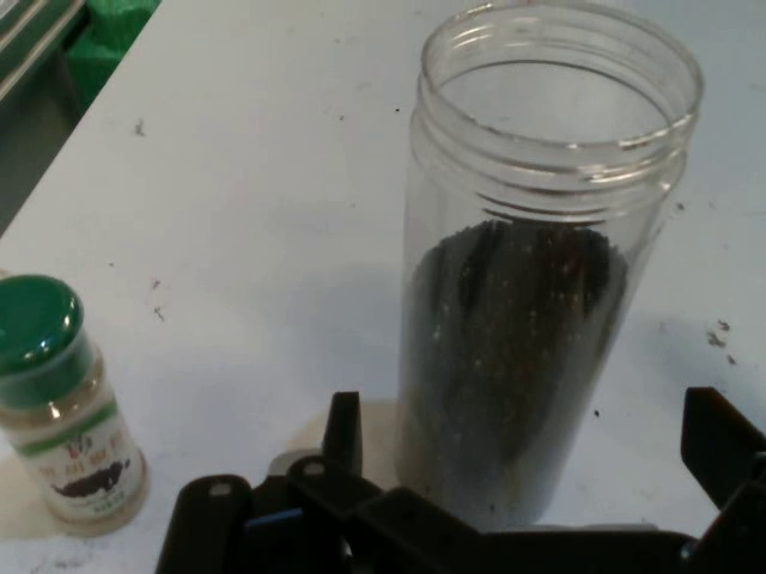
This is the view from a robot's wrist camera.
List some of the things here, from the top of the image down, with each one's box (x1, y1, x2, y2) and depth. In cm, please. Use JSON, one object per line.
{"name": "green plastic bag", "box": [67, 0, 160, 108], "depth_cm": 66.5}
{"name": "green-capped spice bottle", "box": [0, 275, 148, 536], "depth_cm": 22.2}

